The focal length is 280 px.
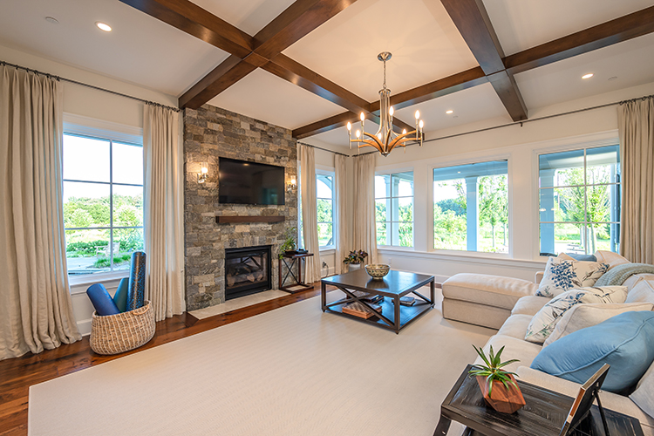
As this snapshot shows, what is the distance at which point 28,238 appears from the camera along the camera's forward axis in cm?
254

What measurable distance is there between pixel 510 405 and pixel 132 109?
412cm

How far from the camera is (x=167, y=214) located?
345 cm

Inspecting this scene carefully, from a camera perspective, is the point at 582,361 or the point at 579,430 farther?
the point at 582,361

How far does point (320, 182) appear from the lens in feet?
18.8

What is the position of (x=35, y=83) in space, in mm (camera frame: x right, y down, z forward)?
(-2676, -1236, 2584)

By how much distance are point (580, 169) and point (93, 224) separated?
6089mm

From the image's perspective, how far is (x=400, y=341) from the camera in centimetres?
266

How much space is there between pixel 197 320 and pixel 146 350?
0.72m

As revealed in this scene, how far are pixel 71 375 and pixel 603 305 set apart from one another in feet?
11.6

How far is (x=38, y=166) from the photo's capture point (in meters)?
2.59

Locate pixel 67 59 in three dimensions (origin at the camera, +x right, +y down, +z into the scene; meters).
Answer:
(-2.50, -1.53, 2.72)

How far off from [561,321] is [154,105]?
4233 millimetres

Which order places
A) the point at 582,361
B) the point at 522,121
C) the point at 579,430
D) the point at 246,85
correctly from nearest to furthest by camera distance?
the point at 579,430
the point at 582,361
the point at 246,85
the point at 522,121

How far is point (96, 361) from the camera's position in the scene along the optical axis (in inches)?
94.2

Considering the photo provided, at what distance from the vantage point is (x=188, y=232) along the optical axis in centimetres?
362

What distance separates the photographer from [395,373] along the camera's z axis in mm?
2125

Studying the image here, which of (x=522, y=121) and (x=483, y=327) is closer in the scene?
(x=483, y=327)

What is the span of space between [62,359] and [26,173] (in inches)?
66.5

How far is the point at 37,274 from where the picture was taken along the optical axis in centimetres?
258

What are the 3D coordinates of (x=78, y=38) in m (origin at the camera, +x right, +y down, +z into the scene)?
(-2.11, -1.53, 2.40)

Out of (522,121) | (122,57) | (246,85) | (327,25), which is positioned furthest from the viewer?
(522,121)

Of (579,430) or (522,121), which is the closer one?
(579,430)
